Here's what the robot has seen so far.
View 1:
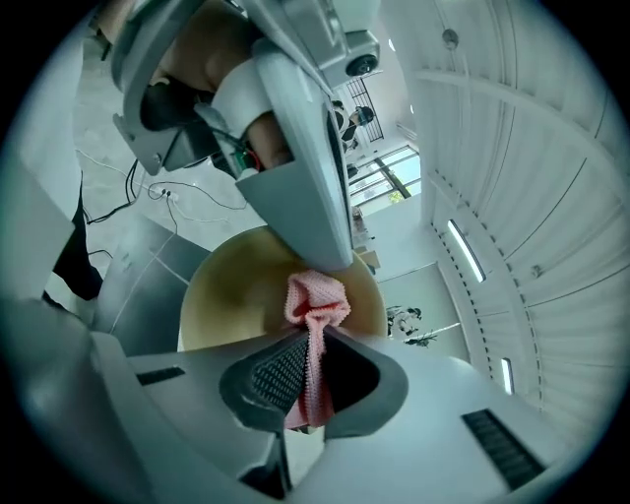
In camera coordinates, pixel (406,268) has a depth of 12.9 feet.
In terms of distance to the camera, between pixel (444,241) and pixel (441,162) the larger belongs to pixel (444,241).
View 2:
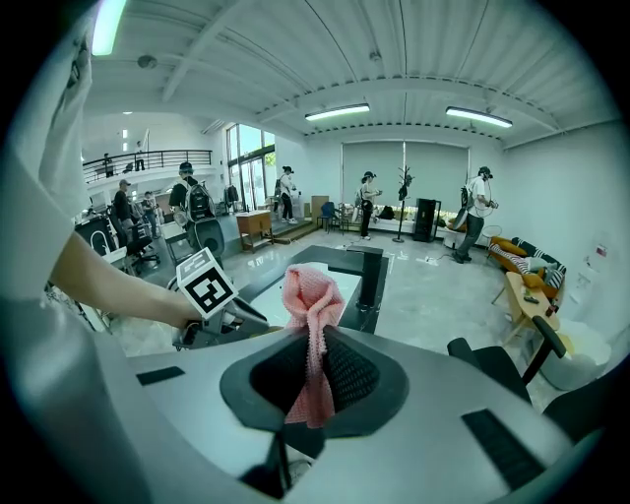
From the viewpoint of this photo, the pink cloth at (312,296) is 0.3 feet away.
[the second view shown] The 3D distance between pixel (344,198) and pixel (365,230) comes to 4.9 feet.
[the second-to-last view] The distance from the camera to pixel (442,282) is 11.0 feet.
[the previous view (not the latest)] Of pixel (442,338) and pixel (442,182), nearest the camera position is pixel (442,182).
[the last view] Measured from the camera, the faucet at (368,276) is 1.3 feet away.
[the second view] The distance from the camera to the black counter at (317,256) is 2.7 feet.
